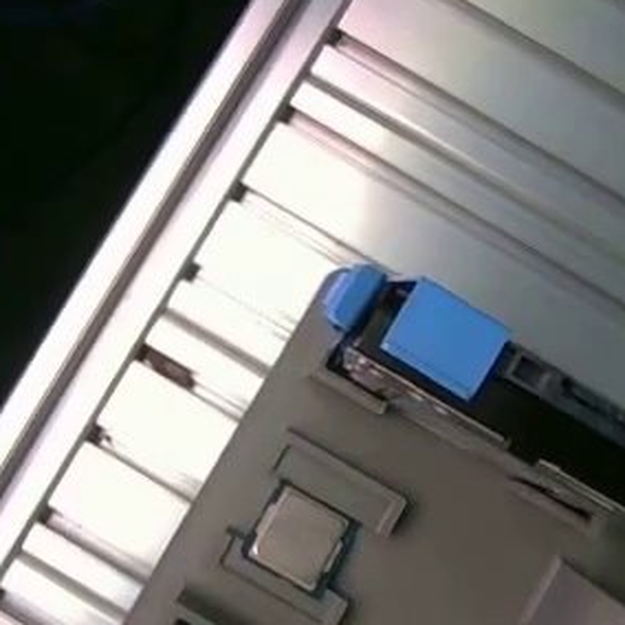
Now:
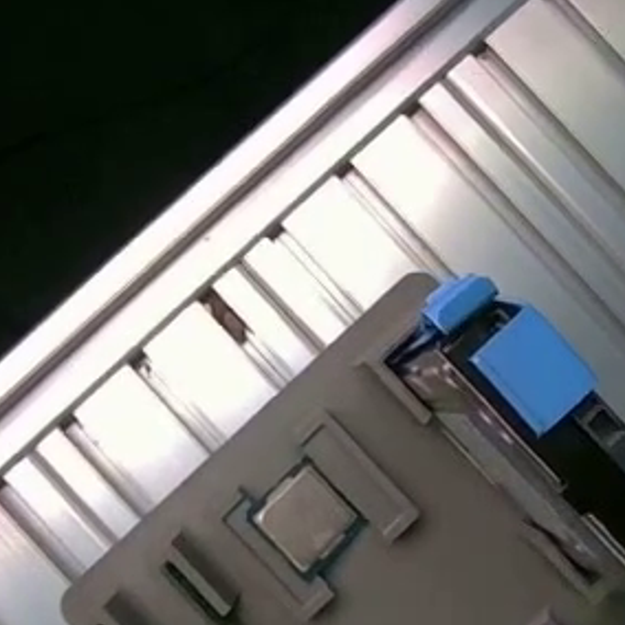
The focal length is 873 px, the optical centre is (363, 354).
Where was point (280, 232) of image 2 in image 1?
[196, 270]
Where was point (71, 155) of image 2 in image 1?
[4, 248]
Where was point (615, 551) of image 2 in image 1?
[577, 488]
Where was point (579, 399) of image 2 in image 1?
[497, 353]
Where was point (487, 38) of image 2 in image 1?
[339, 24]
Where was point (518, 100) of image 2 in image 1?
[387, 76]
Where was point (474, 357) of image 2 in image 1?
[383, 343]
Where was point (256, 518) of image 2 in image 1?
[251, 552]
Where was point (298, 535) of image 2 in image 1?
[296, 557]
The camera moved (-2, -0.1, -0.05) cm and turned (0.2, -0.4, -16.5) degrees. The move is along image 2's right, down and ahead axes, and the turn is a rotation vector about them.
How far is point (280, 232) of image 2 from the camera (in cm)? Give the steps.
Same point in image 1: (196, 270)
Lens distortion: small
Without the rotation = (196, 270) rotated by (-0.2, 0.4, 16.5) degrees = (233, 230)
Shift in x = 233 - 280 = -47 px
Pixels from centre = 233 - 363 = -130 px
Depth = (focal length * move right - pixels from centre * move ahead) / shift = (873 * (-2) - (-130) * (-0.05)) / (-47) = (-1746 - 6.5) / (-47) = -1752.5 / (-47) = 37.3 cm
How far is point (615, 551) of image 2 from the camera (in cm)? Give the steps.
Same point in image 1: (577, 488)
Lens distortion: small
Without the rotation = (577, 488) rotated by (-0.2, 0.4, 16.5) degrees = (536, 548)
Shift in x = 536 - 615 = -79 px
Pixels from centre = 536 - 363 = 173 px
Depth = (focal length * move right - pixels from centre * move ahead) / shift = (873 * (-2) - 173 * (-0.05)) / (-79) = (-1746 - (-8.65)) / (-79) = -1737.35 / (-79) = 22.0 cm
